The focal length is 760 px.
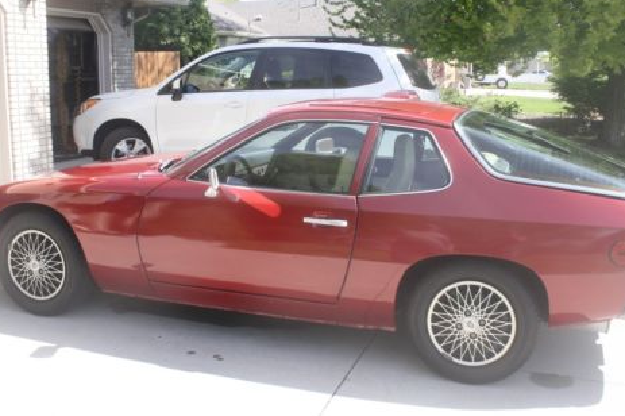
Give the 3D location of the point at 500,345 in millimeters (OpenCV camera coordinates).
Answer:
(1024, 747, 4113)

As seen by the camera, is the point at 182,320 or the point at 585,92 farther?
the point at 585,92

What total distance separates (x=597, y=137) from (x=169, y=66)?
9095 mm

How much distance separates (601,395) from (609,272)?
720mm

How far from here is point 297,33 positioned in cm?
3947

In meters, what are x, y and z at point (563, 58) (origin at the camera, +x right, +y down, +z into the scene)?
(3.78, -2.25, 11.24)

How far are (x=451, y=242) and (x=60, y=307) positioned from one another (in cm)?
265

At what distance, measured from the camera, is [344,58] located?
9.01m

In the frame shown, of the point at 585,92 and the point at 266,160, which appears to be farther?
the point at 585,92

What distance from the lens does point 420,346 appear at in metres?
4.24

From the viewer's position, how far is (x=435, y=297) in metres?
4.15

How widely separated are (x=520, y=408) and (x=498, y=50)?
926 centimetres

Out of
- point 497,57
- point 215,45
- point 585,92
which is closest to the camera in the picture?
point 497,57

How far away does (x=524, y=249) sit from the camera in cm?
396

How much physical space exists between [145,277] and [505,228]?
2233 millimetres

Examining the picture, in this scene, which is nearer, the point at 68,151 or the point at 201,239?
the point at 201,239

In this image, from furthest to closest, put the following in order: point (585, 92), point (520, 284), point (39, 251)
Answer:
point (585, 92) → point (39, 251) → point (520, 284)

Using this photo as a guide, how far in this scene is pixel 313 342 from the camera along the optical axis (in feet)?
15.8

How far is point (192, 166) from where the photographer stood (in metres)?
4.70

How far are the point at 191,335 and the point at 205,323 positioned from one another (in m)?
0.23

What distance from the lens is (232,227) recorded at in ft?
14.7

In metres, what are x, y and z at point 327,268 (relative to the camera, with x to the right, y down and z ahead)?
(0.09, 0.34, 4.30)

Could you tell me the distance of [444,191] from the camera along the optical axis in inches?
163
